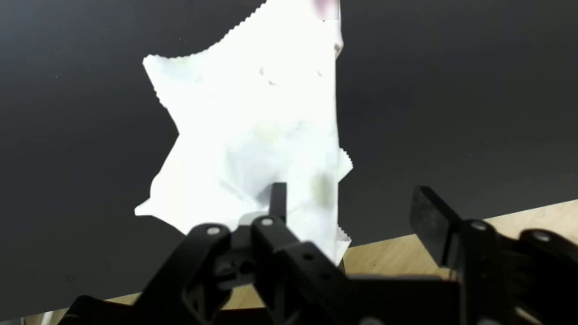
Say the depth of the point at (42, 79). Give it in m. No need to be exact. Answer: 0.40 meters
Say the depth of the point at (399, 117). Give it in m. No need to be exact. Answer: 0.42 meters
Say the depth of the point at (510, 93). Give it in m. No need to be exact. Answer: 0.41 meters
